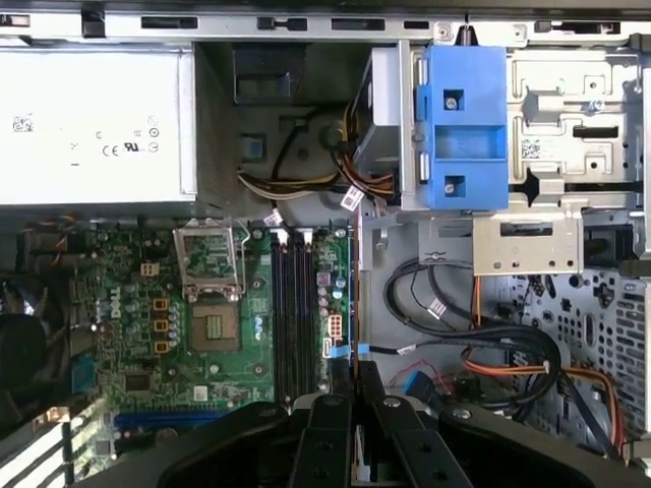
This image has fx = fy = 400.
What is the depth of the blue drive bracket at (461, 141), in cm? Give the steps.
Physical size ≈ 8.2 cm
Endpoints: (460, 46), (463, 210)
Size in pixels = √((463 − 460)² + (210 − 46)²) = 164 px
Depth = focal length × physical size ÷ size in pixels = 400 × 8.2 ÷ 164 = 20.0 cm
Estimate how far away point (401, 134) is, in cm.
20.4
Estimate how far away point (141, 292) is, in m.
0.343
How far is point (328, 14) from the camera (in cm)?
19.7
